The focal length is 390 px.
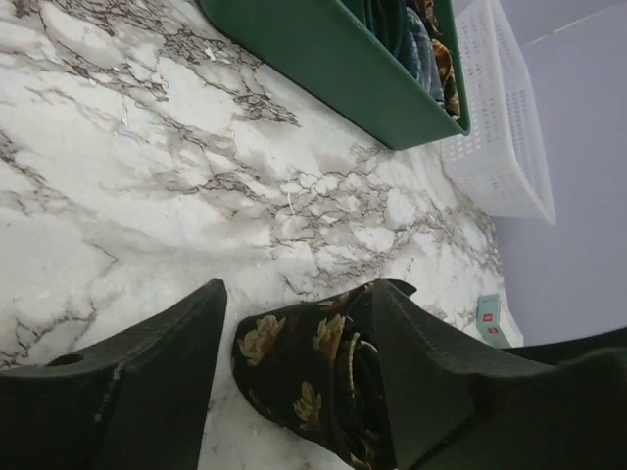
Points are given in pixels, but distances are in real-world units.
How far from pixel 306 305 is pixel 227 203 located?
3.37 inches

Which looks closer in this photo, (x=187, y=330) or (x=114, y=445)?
(x=114, y=445)

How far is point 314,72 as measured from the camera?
1.026ft

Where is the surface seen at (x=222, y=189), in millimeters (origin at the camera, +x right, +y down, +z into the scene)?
(-61, -33, 250)

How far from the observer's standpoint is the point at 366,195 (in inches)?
15.36

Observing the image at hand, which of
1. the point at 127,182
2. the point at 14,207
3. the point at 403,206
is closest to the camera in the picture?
the point at 14,207

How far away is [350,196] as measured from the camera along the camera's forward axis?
367 millimetres

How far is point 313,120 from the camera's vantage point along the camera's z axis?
0.343 meters

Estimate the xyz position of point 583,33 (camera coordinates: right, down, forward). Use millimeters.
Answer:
(489, -378, 696)

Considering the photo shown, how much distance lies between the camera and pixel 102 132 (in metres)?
0.197

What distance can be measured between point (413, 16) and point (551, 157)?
478 millimetres

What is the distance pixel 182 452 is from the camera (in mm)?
101

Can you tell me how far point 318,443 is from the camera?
0.208 meters

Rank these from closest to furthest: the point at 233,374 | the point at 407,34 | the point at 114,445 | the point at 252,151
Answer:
the point at 114,445, the point at 233,374, the point at 252,151, the point at 407,34

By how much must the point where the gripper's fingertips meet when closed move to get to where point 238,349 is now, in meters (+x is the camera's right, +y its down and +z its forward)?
(-0.040, 0.047, 0.080)

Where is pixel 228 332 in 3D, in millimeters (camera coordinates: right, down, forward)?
(-54, 56, 233)

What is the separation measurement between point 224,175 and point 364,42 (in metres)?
0.138

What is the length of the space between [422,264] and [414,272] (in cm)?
2.6

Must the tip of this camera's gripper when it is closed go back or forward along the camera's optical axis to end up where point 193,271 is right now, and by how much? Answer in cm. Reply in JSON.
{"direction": "forward", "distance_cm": 7.4}

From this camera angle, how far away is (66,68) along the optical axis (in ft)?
0.621

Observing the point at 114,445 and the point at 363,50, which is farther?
the point at 363,50

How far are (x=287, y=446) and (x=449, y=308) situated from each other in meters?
0.316

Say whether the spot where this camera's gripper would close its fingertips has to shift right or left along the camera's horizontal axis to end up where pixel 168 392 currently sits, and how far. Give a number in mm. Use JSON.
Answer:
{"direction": "left", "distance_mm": 29}

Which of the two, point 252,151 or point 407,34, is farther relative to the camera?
point 407,34

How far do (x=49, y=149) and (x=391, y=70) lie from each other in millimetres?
241

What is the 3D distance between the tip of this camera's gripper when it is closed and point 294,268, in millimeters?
140

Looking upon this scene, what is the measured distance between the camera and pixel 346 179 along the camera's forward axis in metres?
0.366
